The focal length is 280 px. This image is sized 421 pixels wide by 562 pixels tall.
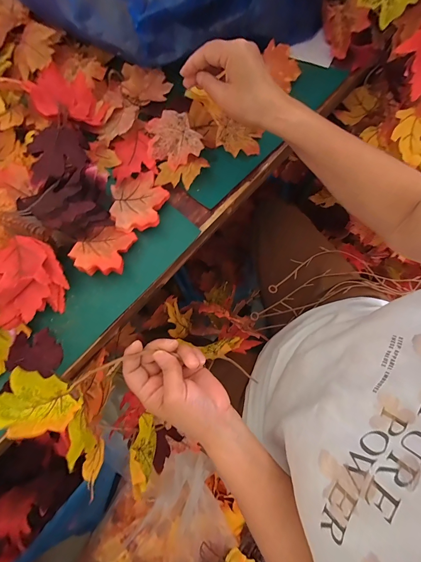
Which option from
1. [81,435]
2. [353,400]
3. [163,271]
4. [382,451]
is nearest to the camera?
[382,451]

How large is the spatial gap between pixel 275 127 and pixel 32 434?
40.5 cm

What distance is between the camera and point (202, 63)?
329mm

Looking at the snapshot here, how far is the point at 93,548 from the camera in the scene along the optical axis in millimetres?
703

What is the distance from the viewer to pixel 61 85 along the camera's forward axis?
41.2cm

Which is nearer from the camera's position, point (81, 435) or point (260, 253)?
point (81, 435)

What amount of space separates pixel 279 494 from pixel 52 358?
0.981ft

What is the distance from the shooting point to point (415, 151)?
45.3 centimetres

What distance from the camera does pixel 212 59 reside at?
31.7 cm

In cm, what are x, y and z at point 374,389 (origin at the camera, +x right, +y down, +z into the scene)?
(14.5, 9.6, 24.7)

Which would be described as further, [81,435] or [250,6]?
[250,6]

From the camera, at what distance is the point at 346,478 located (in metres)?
0.221

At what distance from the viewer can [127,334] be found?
598mm

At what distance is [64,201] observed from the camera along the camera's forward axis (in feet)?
1.156

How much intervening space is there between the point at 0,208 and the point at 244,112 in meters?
0.320

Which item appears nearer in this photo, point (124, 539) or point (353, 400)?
point (353, 400)

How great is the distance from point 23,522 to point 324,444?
0.840m

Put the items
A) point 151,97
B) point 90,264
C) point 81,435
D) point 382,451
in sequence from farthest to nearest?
point 151,97
point 90,264
point 81,435
point 382,451

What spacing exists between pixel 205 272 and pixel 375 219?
563mm

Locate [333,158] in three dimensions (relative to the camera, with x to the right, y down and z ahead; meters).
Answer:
(0.146, -0.146, 0.332)

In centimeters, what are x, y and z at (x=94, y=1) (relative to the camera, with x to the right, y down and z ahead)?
(-15.6, -37.5, 37.4)

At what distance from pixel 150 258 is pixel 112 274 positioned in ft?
0.185

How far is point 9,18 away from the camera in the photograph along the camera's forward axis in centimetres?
46.1
